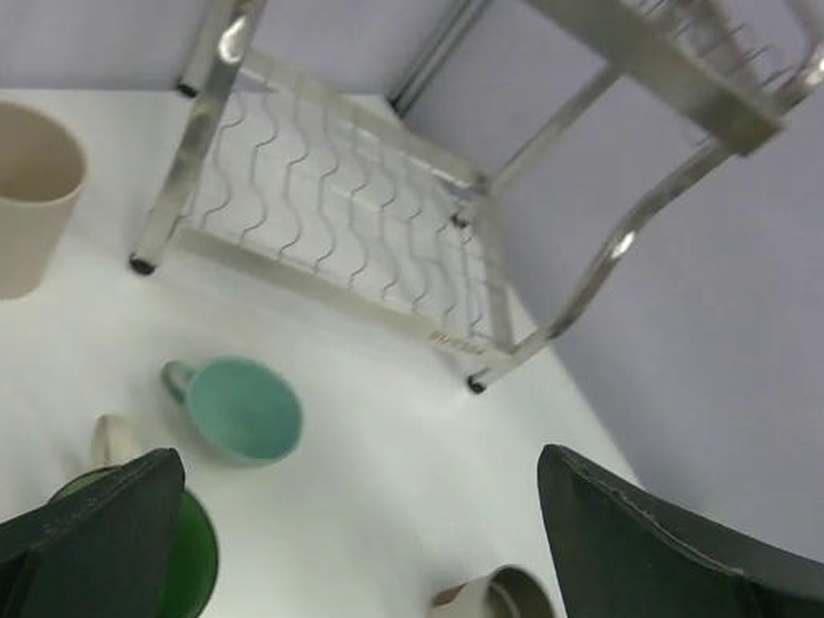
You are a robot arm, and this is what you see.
- If the image is rotated 180 degrees, which side of the green-lined mug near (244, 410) does the beige cup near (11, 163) end up on: right or left?
A. left
B. right
- B.
- In the camera image, which way should you not move to go from the green-lined mug toward the beige cup, right or left?
A. left
B. right
- B.
